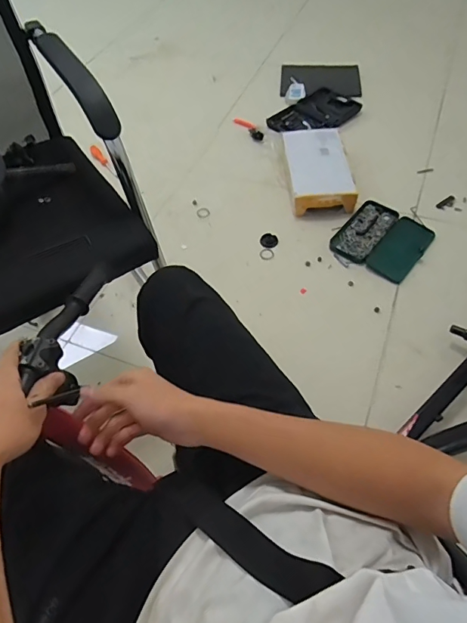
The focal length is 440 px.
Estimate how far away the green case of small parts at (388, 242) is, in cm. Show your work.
Opposite edges: (344, 224), (419, 260)
True size ≈ 25.8 cm
Apparent size = √((419 − 344)² + (260 − 224)²) = 83 px
Distance = focal length × true size / apparent size = 440 × 25.8 / 83 = 136.8 cm
